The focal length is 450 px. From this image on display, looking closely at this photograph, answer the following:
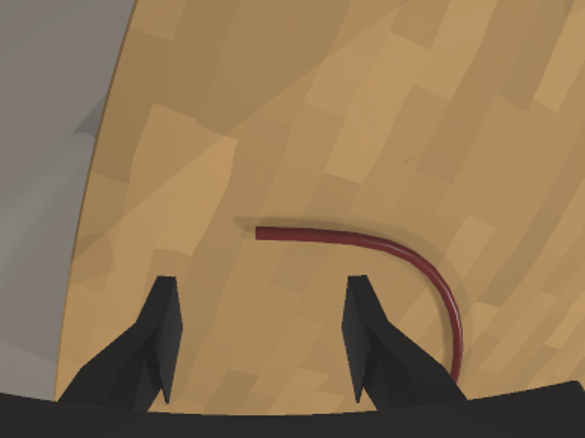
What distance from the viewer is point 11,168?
3.279 ft

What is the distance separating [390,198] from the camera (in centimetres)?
22.7

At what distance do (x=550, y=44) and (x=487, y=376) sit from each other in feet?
0.778

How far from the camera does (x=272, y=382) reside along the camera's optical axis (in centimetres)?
28.6

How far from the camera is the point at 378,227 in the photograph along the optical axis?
234 mm

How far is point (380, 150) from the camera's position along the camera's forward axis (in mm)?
213

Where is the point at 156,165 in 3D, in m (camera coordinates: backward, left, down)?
(-0.207, 0.065, -0.025)

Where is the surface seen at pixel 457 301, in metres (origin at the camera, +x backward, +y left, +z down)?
(-0.265, -0.103, 0.052)

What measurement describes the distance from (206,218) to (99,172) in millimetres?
59

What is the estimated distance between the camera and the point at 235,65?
188 mm

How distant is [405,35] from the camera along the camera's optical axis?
188mm

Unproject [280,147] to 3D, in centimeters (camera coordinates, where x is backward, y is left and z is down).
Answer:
(-20.9, 0.6, -3.4)

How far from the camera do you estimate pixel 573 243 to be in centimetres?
25.5

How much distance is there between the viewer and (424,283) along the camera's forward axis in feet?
0.838
